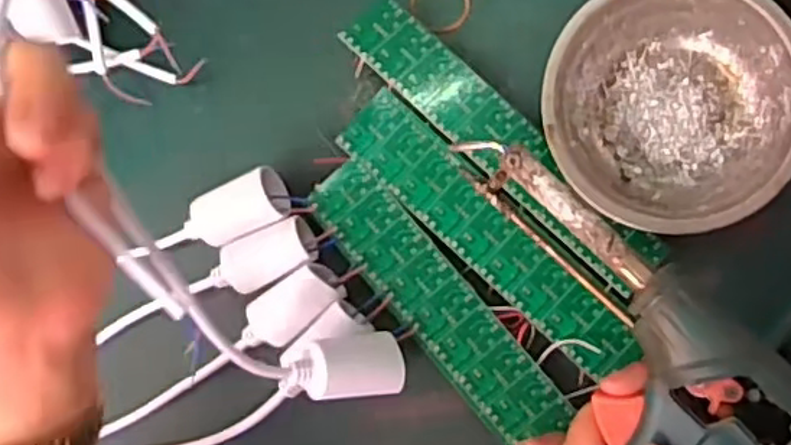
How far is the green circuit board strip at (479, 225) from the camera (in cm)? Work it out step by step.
Edge pixels: (356, 112), (630, 363)
True size ≈ 19.2 cm
Apparent size = √((630 − 356)² + (363 − 112)²) = 372 px
Focal length ≈ 820 px
Distance = focal length × true size / apparent size = 820 × 19.2 / 372 = 42.3 cm
